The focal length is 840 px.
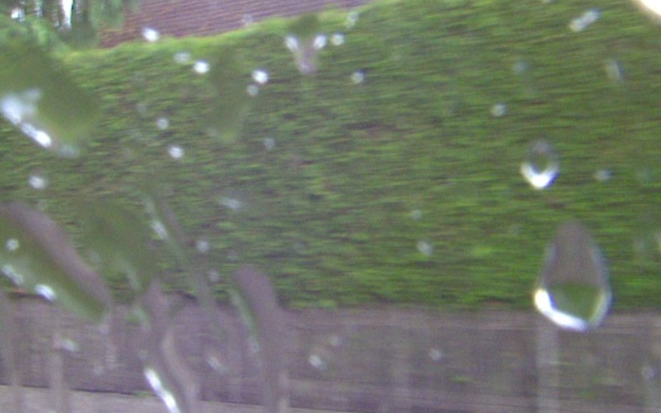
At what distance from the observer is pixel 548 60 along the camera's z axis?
4.09m

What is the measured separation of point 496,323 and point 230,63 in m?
2.01

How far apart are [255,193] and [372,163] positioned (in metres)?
0.70

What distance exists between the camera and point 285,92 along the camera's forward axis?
181 inches

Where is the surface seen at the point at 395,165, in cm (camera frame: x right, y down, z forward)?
(31, -19, 431)

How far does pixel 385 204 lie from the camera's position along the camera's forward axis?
14.2ft

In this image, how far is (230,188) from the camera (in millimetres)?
4689

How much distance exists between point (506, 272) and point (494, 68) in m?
0.93

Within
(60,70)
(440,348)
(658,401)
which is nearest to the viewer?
(658,401)

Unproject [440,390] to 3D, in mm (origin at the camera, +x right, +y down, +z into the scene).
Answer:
(541, 886, 4260)

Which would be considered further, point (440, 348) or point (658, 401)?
point (440, 348)

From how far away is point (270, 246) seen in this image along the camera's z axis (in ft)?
15.1

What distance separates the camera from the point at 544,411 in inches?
159

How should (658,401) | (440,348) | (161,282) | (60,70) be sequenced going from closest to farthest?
(658,401) → (440,348) → (161,282) → (60,70)

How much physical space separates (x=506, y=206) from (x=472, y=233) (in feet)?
0.64

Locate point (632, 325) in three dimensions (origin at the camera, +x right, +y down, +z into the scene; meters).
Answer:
(1.33, 0.52, 3.94)

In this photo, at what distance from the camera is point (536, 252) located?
405 cm

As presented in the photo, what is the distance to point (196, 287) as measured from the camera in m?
4.77

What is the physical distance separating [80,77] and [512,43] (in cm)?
265

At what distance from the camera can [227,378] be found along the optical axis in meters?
4.72

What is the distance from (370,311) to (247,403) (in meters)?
0.88

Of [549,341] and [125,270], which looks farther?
[125,270]
